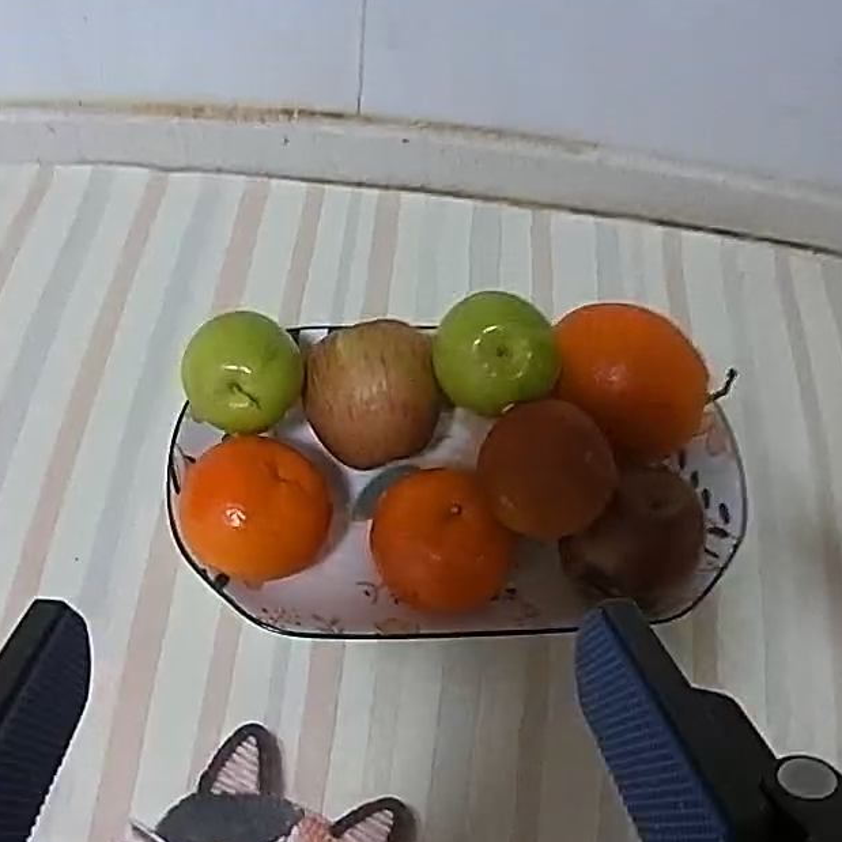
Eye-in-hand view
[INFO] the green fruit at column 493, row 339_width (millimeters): 52
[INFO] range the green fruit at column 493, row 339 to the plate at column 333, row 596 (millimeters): 133
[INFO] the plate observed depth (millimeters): 364
